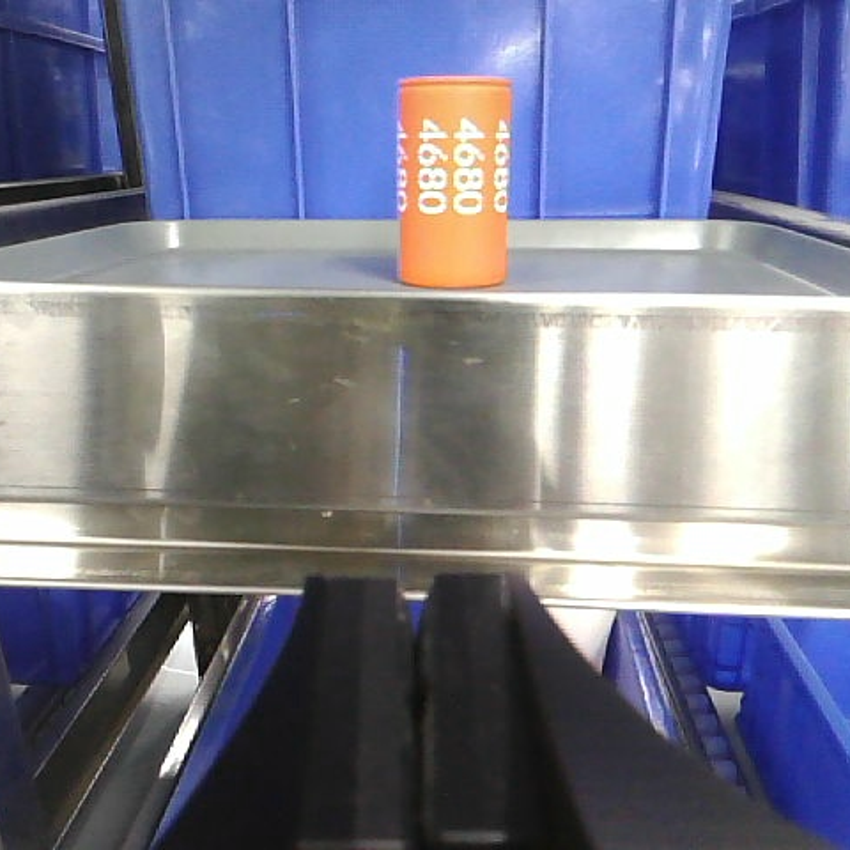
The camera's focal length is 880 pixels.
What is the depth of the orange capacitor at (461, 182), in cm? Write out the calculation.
Actual span ≈ 4.4 cm
Endpoints: (401, 182), (509, 182)
Span in pixels = 509 - 401 = 108 px
Distance from the camera = focal length * actual span / span in pixels = 880 * 4.4 / 108 = 35.9 cm
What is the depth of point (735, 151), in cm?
71.8
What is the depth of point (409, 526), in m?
0.273
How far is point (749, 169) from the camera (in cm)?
69.2
